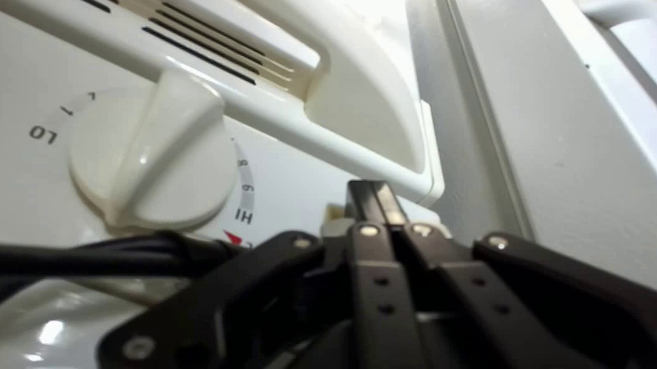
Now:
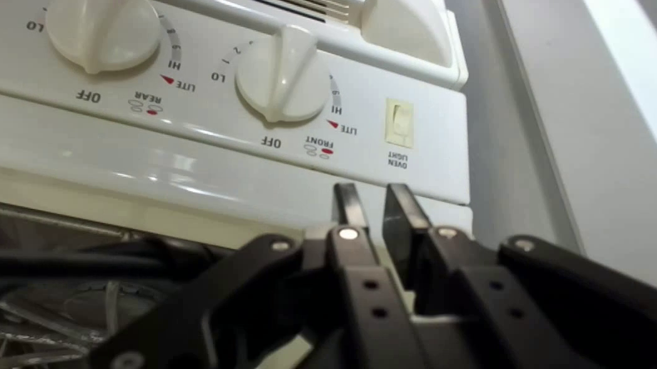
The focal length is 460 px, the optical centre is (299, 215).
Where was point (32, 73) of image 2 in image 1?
out of view
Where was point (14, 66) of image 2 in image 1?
out of view
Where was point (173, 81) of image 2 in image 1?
out of view
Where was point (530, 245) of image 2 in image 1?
on the gripper
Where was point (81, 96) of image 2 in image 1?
out of view
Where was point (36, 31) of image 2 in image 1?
out of view
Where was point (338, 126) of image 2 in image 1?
[240, 242]
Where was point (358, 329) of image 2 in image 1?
on the gripper
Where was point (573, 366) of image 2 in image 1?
on the gripper
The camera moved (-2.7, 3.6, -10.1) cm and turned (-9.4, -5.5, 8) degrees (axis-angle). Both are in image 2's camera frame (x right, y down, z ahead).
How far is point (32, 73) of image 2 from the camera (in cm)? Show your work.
Match in image 1: out of view, so can't triangulate
Estimated depth ≈ 22.6 cm
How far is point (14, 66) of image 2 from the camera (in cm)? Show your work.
Match in image 1: out of view, so can't triangulate
Estimated depth ≈ 22.5 cm
